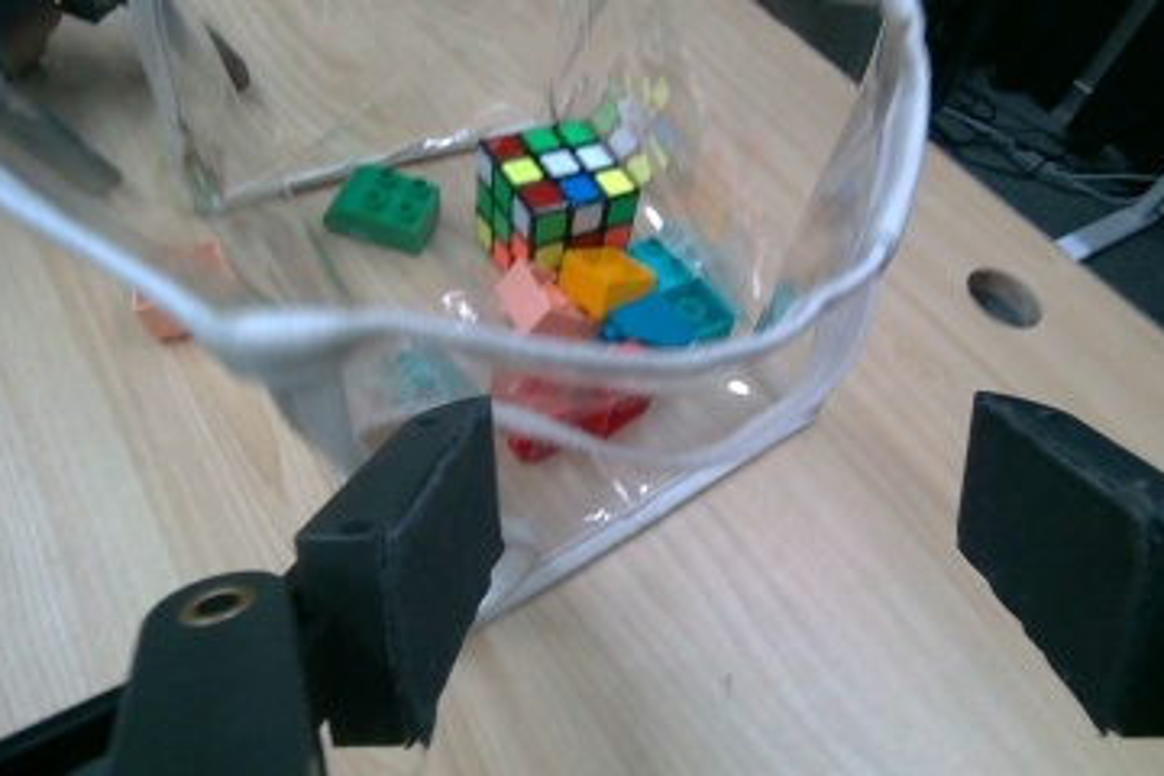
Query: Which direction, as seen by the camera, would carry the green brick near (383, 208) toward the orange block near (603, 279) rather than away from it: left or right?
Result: right
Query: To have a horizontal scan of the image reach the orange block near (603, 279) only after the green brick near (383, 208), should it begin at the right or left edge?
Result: left
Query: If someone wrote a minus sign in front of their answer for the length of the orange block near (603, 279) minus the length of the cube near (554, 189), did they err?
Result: no
